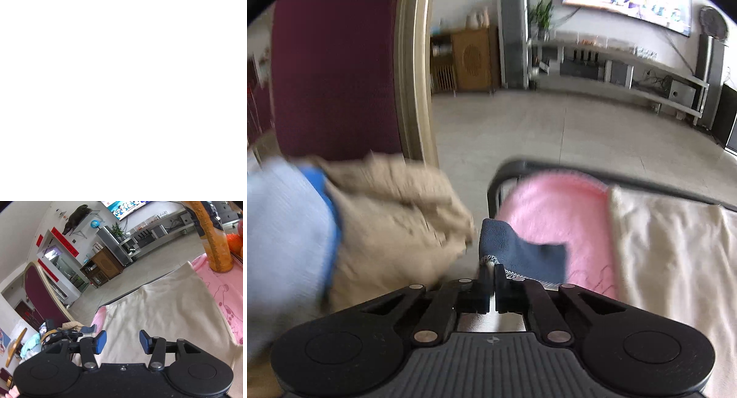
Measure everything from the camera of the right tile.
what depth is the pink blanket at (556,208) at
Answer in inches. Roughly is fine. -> about 9in
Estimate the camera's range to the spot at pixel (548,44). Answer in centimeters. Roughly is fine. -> about 144cm
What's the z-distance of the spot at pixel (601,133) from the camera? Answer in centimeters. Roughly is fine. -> about 119cm
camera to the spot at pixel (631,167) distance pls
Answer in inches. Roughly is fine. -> about 37in
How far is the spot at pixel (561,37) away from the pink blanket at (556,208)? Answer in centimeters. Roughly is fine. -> about 199cm
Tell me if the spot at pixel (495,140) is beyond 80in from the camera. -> no
